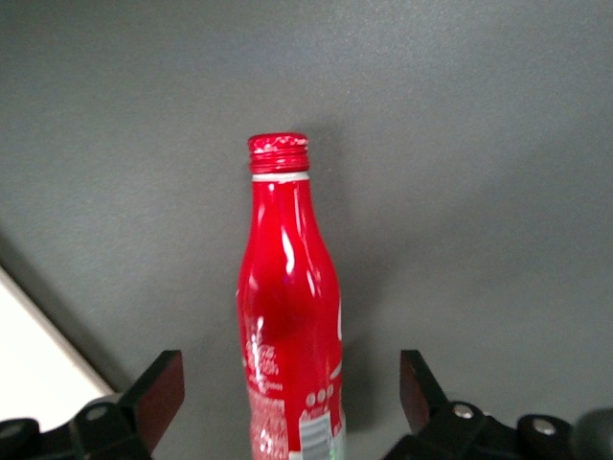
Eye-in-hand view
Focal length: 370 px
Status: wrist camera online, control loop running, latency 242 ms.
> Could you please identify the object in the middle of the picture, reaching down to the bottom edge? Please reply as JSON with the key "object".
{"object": "bottle"}
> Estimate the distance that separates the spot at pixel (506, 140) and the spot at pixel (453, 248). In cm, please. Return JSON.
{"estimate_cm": 6.4}
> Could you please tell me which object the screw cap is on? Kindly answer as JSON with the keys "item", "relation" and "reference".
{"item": "screw cap", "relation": "on", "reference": "red bottle"}
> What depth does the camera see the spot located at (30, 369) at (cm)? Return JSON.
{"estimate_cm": 21.7}
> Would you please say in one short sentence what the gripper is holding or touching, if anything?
The gripper is not holding or touching anything.
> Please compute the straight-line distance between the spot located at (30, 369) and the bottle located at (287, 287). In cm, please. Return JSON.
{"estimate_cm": 17.6}
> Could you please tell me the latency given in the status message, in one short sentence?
The reported latency is 242 ms.
